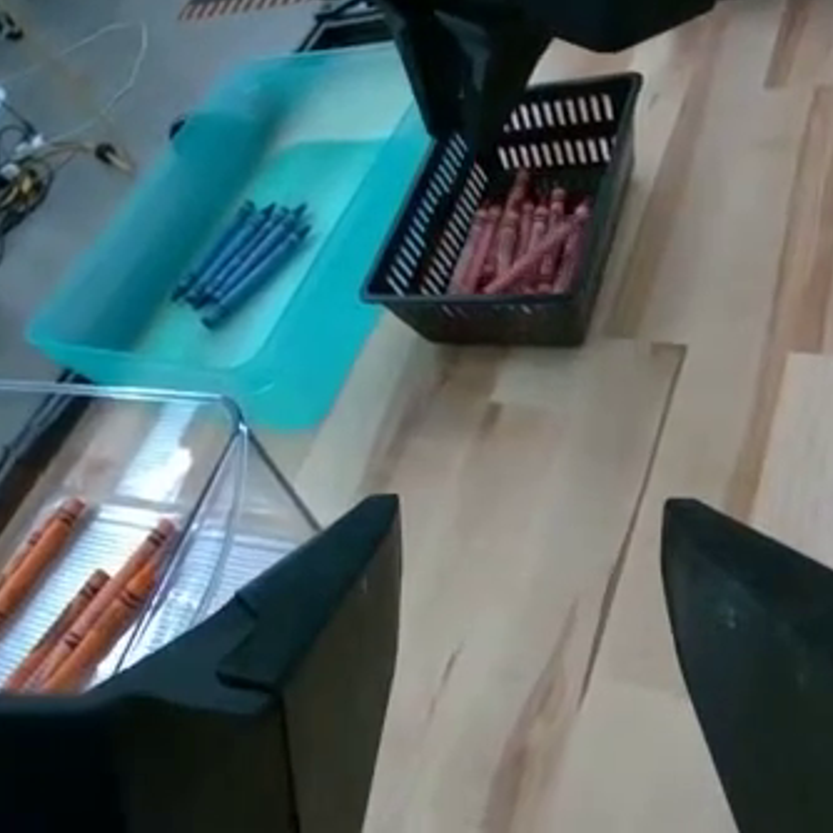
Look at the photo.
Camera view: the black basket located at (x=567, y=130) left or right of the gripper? Going by the photo, right.
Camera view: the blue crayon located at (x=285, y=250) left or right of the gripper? Going by the photo, left.
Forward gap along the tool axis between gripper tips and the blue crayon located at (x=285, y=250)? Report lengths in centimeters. Roughly 42.1cm.
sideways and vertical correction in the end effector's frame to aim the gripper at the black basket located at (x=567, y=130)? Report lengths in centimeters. It's 4.8cm right and 3.8cm up.
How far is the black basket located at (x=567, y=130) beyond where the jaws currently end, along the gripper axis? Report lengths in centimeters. 37.7cm in the pointing direction.
